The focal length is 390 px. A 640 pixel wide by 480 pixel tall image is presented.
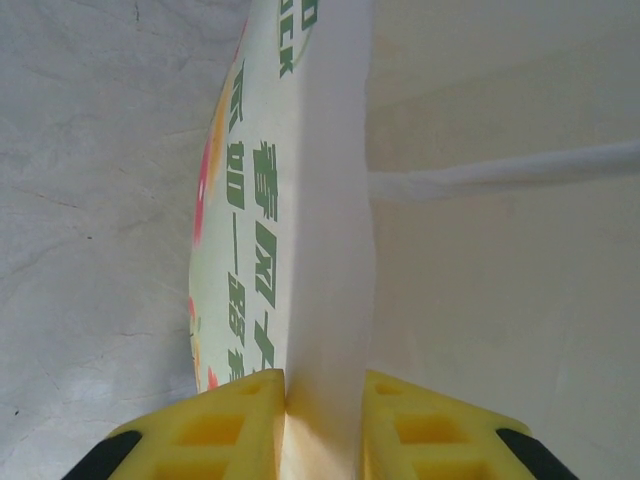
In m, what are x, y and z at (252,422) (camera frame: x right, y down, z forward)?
(-0.010, 0.031, 0.066)

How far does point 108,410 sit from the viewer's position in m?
0.302

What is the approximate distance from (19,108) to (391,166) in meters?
0.264

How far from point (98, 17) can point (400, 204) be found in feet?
0.829

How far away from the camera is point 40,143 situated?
26.1 centimetres

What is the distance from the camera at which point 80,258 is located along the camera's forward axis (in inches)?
11.02

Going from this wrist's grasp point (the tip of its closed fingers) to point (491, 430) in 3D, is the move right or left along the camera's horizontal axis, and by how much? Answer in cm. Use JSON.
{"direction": "right", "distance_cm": 2.8}

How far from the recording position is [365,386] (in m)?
0.079

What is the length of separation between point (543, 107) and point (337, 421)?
0.285 meters

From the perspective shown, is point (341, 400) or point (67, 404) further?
point (67, 404)

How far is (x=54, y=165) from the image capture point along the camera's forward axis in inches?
10.46

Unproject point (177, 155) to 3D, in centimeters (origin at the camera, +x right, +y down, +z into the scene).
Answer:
(-10.2, -6.4, 29.2)

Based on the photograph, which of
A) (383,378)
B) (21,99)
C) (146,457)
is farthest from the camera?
(21,99)

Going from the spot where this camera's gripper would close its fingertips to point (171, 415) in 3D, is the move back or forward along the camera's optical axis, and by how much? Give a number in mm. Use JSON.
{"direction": "back", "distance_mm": 25}

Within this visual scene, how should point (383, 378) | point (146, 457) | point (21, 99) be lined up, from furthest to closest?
point (21, 99)
point (383, 378)
point (146, 457)

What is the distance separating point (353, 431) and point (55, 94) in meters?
0.292

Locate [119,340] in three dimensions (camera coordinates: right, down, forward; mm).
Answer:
(-149, 76, 297)

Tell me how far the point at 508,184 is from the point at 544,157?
0.029m

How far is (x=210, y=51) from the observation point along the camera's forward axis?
0.289 meters

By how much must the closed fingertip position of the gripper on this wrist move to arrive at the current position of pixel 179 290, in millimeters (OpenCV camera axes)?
(-107, 3, 215)

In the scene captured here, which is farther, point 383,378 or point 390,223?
point 390,223

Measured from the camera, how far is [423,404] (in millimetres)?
71

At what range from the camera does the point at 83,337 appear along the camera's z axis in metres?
0.288

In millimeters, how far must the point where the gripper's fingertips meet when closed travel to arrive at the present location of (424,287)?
229

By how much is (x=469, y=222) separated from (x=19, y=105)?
0.323 m

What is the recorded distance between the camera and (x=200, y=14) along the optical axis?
0.929 ft
